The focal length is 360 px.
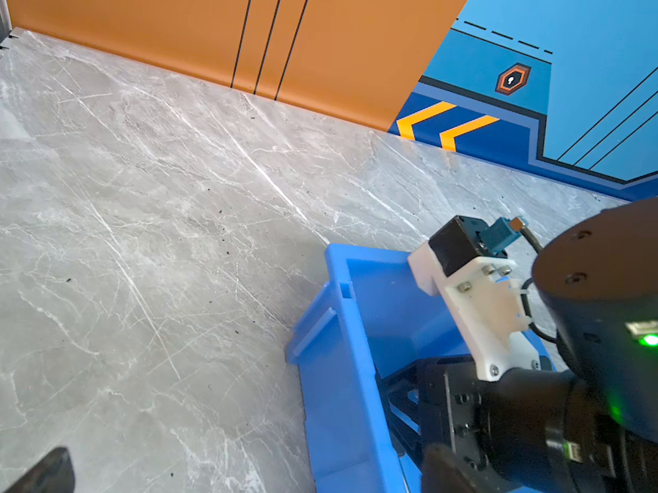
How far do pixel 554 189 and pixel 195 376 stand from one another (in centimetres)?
68.9

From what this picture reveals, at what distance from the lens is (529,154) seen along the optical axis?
748mm

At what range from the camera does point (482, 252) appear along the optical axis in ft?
0.807

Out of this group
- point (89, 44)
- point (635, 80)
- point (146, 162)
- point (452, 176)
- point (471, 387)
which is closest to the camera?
point (471, 387)

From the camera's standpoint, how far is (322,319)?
0.825 feet

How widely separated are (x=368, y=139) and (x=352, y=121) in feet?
0.230

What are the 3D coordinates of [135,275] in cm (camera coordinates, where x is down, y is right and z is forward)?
(2.5, -17.6, 29.9)

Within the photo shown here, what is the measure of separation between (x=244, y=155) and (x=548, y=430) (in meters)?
0.386

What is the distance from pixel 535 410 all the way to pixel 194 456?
0.211 m

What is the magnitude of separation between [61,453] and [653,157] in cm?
96.9

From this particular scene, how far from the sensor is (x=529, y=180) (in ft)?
2.329

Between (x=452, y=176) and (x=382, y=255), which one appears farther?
(x=452, y=176)

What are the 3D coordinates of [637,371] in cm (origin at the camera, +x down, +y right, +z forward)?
(3.7, 9.4, 13.6)

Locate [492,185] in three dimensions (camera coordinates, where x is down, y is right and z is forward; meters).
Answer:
(-0.089, 0.250, 0.651)

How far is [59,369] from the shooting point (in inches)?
9.09

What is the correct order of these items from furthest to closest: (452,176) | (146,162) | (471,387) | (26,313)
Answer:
(452,176) → (146,162) → (26,313) → (471,387)

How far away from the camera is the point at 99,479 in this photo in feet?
0.686

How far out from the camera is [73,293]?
26.5cm

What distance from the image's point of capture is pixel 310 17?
0.513m

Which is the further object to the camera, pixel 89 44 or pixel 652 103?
pixel 652 103

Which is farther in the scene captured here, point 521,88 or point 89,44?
point 521,88

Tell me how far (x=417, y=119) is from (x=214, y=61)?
0.344 meters

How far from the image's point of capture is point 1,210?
275mm
